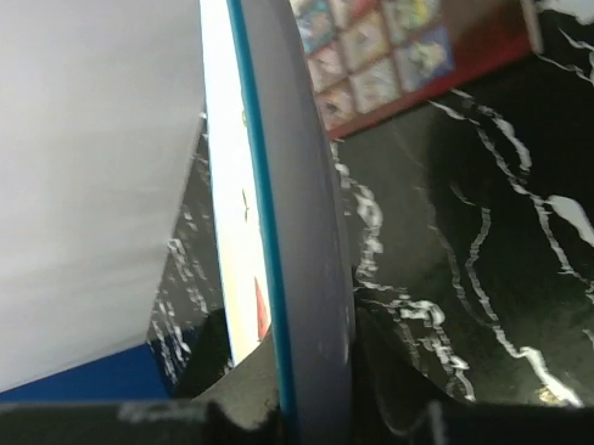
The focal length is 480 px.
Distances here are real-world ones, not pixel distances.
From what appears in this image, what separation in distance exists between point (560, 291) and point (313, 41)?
0.20 m

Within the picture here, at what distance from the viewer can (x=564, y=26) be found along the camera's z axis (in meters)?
0.17

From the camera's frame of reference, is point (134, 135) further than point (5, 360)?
No

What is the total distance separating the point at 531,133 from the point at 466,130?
0.107ft

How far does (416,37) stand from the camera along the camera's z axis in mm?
227

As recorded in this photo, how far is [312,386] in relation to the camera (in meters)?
0.07

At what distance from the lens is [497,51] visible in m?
0.20

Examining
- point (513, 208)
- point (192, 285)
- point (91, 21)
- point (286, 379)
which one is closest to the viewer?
point (286, 379)

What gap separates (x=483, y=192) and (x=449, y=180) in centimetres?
2.0

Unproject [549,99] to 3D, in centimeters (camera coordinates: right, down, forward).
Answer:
(10.0, -4.9, 18.4)

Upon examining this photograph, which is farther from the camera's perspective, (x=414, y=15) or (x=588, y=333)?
(x=414, y=15)

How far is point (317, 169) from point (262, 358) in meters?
0.04

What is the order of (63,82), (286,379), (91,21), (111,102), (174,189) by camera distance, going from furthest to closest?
(174,189) → (111,102) → (63,82) → (91,21) → (286,379)

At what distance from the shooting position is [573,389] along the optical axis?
195 mm

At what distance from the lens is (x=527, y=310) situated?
0.683 feet

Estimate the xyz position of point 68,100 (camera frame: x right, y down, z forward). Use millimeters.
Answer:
(-176, -94, 387)

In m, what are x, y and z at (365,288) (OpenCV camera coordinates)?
(0.045, 0.043, 0.306)

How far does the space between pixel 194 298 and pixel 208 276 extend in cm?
7.3

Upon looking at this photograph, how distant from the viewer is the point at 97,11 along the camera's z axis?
340 millimetres

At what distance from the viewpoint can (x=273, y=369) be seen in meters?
0.09

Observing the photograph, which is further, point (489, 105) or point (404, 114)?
point (404, 114)

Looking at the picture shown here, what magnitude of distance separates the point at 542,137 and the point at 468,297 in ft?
0.29

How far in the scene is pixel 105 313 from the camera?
714mm
